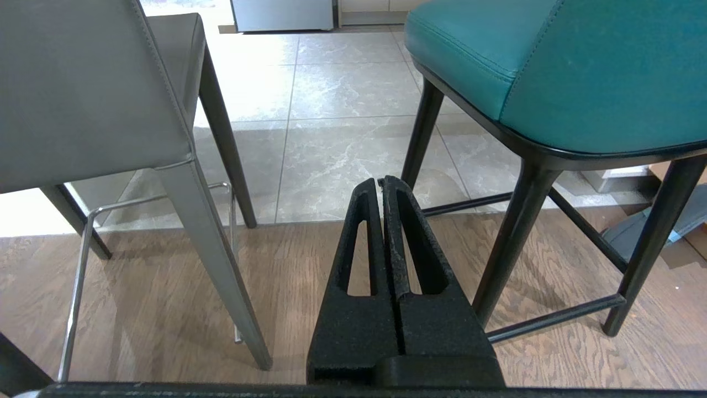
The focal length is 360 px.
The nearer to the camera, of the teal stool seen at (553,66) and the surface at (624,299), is the teal stool seen at (553,66).
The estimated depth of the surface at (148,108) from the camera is 0.326 meters.
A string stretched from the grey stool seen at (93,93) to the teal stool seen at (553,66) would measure 0.405 meters.
